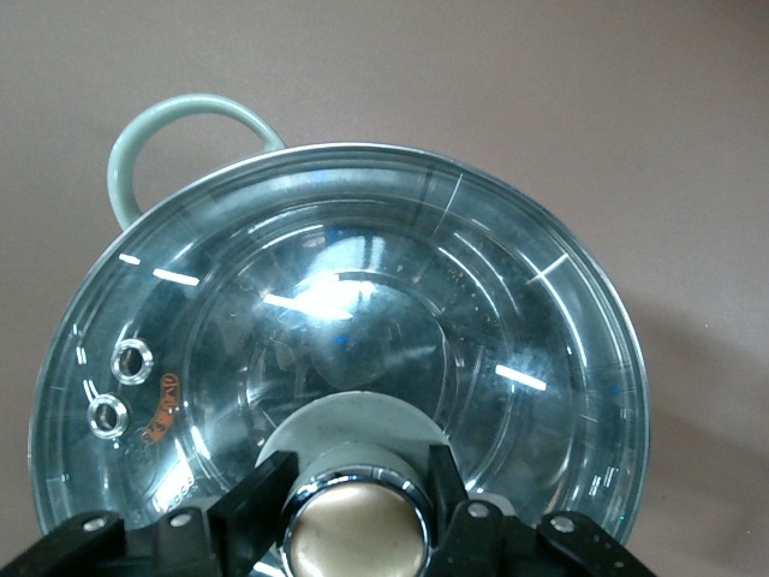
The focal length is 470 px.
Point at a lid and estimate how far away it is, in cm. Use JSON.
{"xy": [310, 273], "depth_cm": 19.4}
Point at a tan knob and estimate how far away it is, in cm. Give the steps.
Position in the image: (356, 529)
Endpoints: (291, 529), (422, 529)
Size in the image = 422 - 291 = 131 px
Real size ≈ 3.7 cm
Distance = focal length · real size / size in the image = 470 · 3.7 / 131 = 13.3 cm
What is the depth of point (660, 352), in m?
0.341
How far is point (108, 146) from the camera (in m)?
0.289
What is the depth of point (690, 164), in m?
0.328
